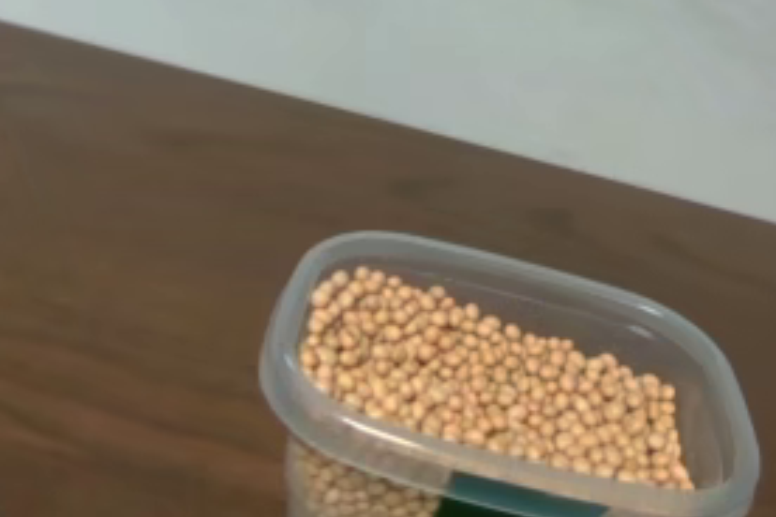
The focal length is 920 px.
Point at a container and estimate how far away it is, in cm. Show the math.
Pixel: (352, 450)
Endpoints: (260, 371), (756, 487)
Apparent size = √((756 - 260)² + (487 - 371)²) = 509 px
True size ≈ 14.9 cm
Distance from the camera = focal length · true size / apparent size = 920 · 14.9 / 509 = 26.9 cm
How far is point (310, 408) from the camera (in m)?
0.252
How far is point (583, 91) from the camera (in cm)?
60.9
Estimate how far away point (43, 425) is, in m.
0.317
